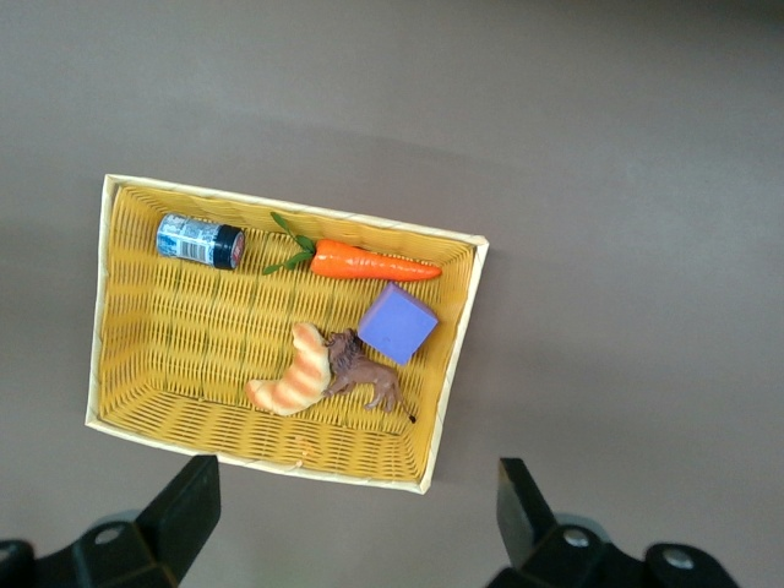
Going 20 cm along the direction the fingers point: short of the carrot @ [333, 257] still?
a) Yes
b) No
a
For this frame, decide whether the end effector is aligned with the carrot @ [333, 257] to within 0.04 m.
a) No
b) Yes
a
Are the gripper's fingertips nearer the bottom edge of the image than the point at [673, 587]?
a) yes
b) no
b
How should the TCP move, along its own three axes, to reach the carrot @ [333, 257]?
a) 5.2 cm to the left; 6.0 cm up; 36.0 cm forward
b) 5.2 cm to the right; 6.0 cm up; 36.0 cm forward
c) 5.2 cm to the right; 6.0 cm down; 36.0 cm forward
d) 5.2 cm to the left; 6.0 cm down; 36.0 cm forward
a
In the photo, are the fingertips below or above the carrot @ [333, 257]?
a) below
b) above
a
